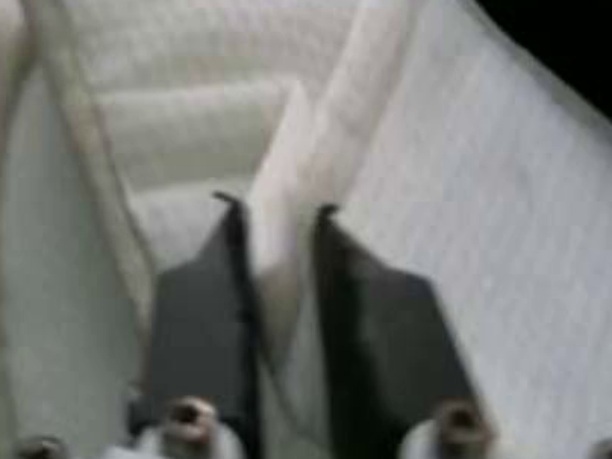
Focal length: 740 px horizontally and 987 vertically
What distance separates point x=193, y=117 from point x=82, y=146? Give it in inches. Format: JSON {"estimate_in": 1.0}
what is distance between point x=197, y=96 and point x=247, y=143
Give it in inches. Format: JSON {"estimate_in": 0.6}
I need to know which is nearer the camera, point x=8, y=394 or point x=247, y=143. Format: JSON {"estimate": "point x=8, y=394"}
From the viewpoint of this shot, is point x=193, y=117 under 10in away? Format: JSON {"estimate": true}
How far into the scene is point x=70, y=264, counting from the camera? Give it in inches. Format: JSON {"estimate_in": 6.3}
Give me the depth of point x=197, y=96. Give it in inches. Format: JSON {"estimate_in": 6.9}
